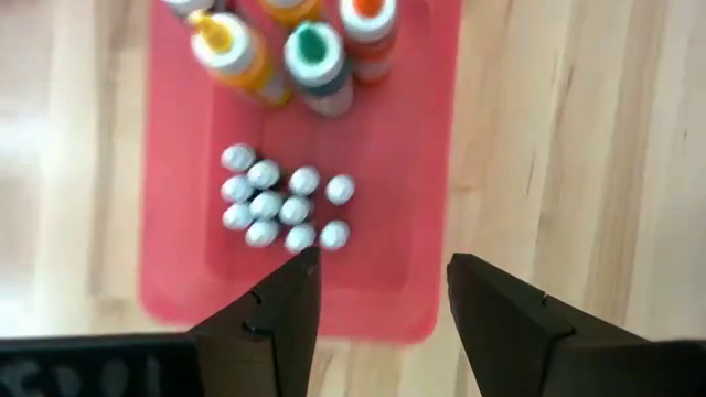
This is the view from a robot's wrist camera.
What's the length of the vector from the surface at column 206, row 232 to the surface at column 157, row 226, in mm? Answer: about 41 mm
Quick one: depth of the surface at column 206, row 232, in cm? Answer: about 28.6 cm
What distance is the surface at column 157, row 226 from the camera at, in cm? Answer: about 28.6 cm
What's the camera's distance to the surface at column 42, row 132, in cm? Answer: about 29.3 cm
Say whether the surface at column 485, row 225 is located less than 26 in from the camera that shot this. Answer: yep
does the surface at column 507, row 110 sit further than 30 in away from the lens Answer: nope
